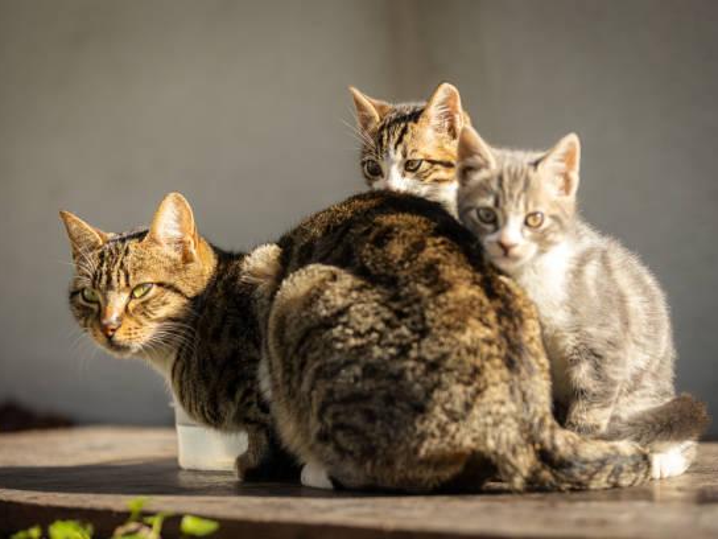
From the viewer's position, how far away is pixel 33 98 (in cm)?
752

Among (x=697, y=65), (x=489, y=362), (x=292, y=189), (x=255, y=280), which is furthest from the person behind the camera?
(x=292, y=189)

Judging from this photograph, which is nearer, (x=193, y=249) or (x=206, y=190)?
(x=193, y=249)

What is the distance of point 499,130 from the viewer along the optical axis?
6288 mm

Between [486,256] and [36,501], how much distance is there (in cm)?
153

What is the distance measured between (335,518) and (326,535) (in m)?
0.05

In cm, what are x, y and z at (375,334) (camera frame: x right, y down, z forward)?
(4, 17, 264)

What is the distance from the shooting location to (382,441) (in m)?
2.59

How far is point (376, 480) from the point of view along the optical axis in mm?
2676

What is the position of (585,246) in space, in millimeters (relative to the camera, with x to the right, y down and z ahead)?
(654, -67, 2881)

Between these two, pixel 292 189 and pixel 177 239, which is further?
pixel 292 189

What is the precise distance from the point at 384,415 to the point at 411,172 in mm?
1492

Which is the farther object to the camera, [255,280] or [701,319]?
[701,319]

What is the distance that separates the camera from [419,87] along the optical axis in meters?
6.84

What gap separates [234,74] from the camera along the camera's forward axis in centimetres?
713

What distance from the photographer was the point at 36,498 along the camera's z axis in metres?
3.05

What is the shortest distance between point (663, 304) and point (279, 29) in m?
4.64

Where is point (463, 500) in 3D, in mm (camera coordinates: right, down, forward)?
(267, 585, 2530)

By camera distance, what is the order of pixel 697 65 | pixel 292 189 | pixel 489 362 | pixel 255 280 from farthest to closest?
pixel 292 189
pixel 697 65
pixel 255 280
pixel 489 362

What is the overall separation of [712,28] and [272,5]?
10.0 feet

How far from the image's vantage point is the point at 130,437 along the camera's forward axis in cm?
593

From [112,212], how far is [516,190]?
512 centimetres

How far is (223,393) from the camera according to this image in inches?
129
